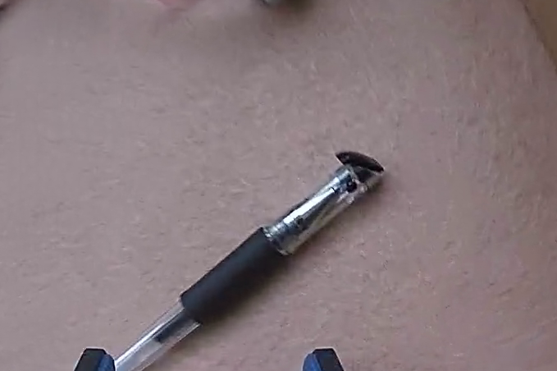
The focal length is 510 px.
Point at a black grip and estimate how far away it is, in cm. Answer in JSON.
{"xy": [256, 259], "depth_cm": 13.3}
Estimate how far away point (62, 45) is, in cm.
18.6
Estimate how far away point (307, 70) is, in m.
0.142
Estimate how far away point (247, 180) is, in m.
0.145
